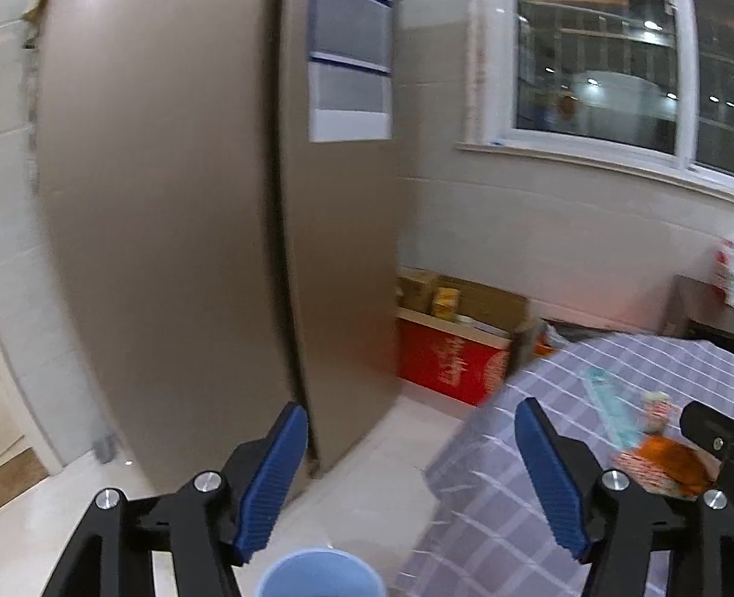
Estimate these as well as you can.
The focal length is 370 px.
**Question:** What's the depth to pixel (193,135)? Round it.
**Answer:** 54 cm.

**Question:** closer to camera: pixel (247,77) or pixel (103,269)?
**Answer:** Pixel (103,269).

**Question:** dist pixel (247,77) to pixel (556,298)? Round it.
**Answer:** 119 cm.

